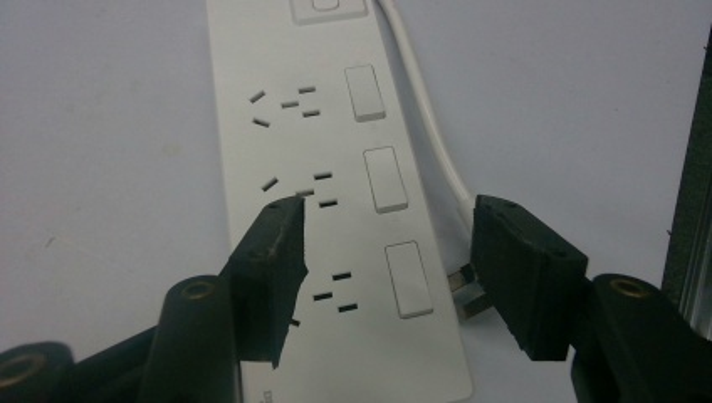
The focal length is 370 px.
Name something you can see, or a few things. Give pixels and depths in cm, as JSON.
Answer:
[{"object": "plug", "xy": [465, 291], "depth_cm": 16.5}]

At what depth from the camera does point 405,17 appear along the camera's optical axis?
21.8cm

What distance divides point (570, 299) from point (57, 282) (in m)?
0.205

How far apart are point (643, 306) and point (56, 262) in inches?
8.61

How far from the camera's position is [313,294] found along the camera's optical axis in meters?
0.147

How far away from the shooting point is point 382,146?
6.52 inches

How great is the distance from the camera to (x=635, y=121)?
0.671 feet

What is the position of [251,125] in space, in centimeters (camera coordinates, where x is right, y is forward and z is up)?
(-4.8, 16.7, 3.5)

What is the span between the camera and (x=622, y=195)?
0.192 m

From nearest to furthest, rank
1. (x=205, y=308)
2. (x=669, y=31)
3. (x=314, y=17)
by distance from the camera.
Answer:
(x=205, y=308)
(x=314, y=17)
(x=669, y=31)

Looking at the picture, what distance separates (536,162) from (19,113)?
0.275m

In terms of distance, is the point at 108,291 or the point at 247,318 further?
the point at 108,291

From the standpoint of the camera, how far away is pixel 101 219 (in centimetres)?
17.7

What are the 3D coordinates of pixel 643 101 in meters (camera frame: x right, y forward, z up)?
(0.166, 0.208, 0.057)

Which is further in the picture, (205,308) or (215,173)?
(215,173)

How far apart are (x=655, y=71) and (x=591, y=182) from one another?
87mm

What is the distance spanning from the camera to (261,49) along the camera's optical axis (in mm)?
178

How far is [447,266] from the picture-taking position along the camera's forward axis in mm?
176
